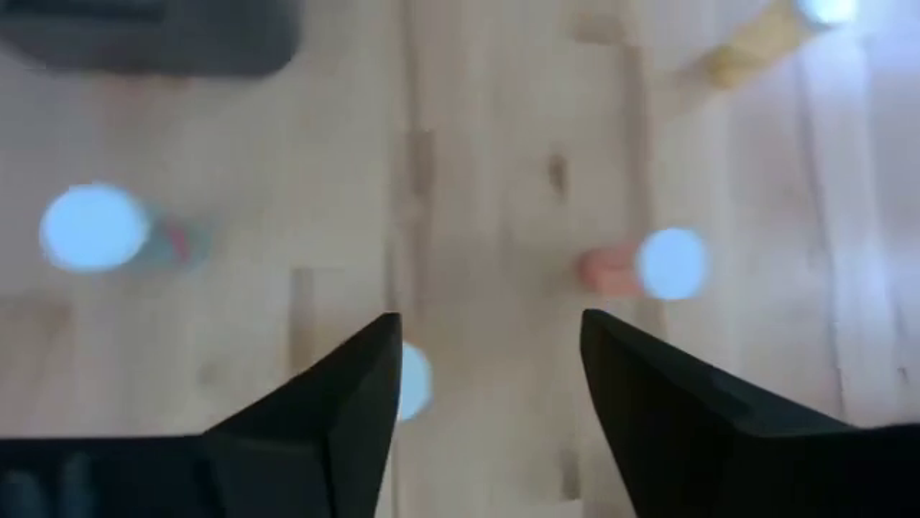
Q1. How much approach distance remains between the fingertips and the white cap at (94, 230) in centimetres?
A1. Approx. 4.1 centimeters.

Q2. Align with the white cap at (94, 230): left or right?
A2. Left, as far as I can tell.

Q3. How far do you have to raise or lower the gripper, in its own frame, to point straight at the white cap at (94, 230) in centimetres?
A3. 1.3 centimeters up in the wrist view.

